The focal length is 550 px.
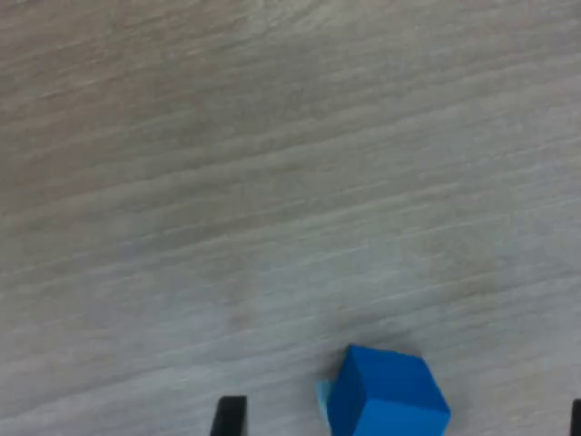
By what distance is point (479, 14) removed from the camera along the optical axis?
13.9 centimetres

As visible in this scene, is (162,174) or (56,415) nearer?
(162,174)

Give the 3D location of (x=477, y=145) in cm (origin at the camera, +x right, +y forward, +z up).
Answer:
(5.1, 15.2, 2.0)

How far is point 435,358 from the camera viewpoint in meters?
0.18

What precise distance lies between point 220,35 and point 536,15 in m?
0.08

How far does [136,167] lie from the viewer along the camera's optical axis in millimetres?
147

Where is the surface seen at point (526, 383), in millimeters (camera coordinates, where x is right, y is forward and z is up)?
(78, 184, -54)

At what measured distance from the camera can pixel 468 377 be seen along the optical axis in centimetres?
18.1

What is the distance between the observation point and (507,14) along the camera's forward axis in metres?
0.14

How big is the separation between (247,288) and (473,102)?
0.08 meters

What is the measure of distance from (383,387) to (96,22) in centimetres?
12.0

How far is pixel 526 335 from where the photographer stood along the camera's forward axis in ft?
0.58

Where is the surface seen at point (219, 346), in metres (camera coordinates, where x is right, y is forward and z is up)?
(-0.021, 0.170, -0.039)

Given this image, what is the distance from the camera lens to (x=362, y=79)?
0.468ft

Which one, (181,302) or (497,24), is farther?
(181,302)

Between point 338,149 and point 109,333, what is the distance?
86 millimetres

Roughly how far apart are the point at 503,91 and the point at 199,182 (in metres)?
0.08

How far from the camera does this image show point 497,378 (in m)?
0.18

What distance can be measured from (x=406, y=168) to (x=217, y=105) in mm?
54

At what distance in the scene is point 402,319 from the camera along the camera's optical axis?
6.73 inches

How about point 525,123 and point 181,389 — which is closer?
point 525,123
